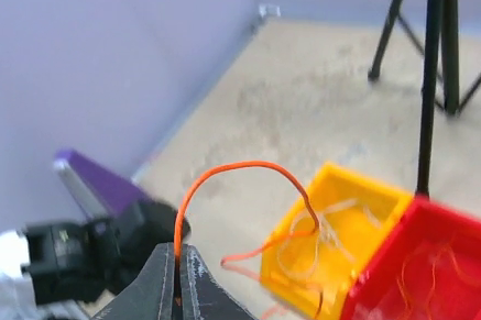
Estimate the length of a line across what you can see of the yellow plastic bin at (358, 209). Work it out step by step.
True size ≈ 18.1 cm
Opposite edges: (292, 304), (366, 178)
Size in pixels = √((366 - 292)² + (304 - 178)²) = 146 px
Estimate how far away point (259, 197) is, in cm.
69.5
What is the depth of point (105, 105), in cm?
82.8
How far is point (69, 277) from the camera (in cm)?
42.8
